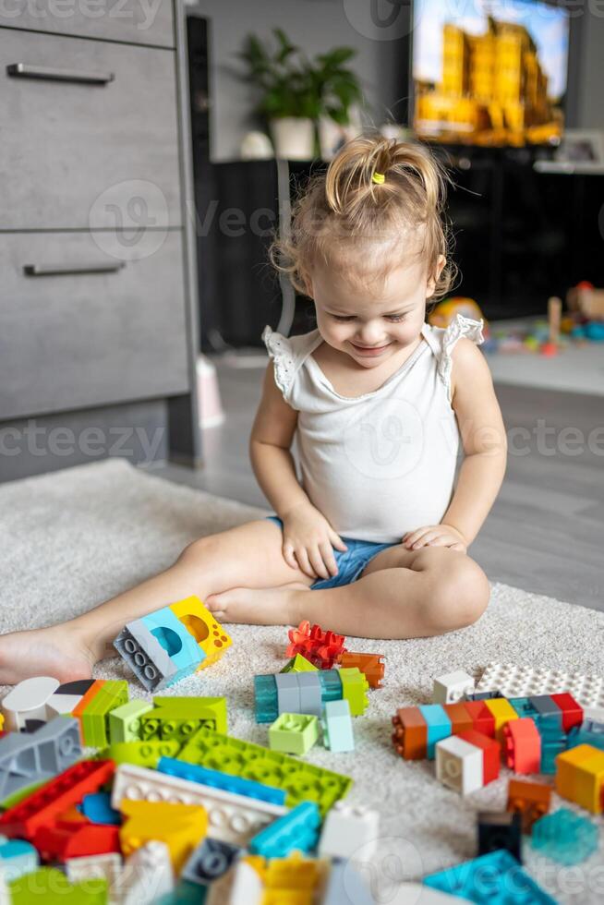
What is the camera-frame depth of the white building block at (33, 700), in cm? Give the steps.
Edges: (4, 730), (57, 680)
Physical size across the line of sight ≈ 6.2 cm
Size in pixels = sqrt((57 - 4)^2 + (730 - 680)^2) = 73 px
Focal length ≈ 870 px
Depth = focal length * physical size / size in pixels = 870 * 6.2 / 73 = 73.9 cm
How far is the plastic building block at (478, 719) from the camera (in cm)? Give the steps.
Edges: (480, 700), (491, 738)
Physical size across the line of sight ≈ 3.2 cm
Size in pixels = sqrt((491 - 480)^2 + (738 - 700)^2) = 40 px
Depth = focal length * physical size / size in pixels = 870 * 3.2 / 40 = 69.6 cm
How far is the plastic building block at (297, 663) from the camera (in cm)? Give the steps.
Edges: (281, 670), (318, 669)
Physical size across the line of sight ≈ 3.5 cm
Size in pixels = sqrt((318 - 281)^2 + (670 - 669)^2) = 37 px
Depth = focal length * physical size / size in pixels = 870 * 3.5 / 37 = 82.3 cm
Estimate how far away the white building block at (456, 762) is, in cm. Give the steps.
Edges: (457, 736), (457, 793)
Physical size across the line of sight ≈ 4.4 cm
Size in pixels = 793 - 736 = 57 px
Depth = focal length * physical size / size in pixels = 870 * 4.4 / 57 = 67.2 cm
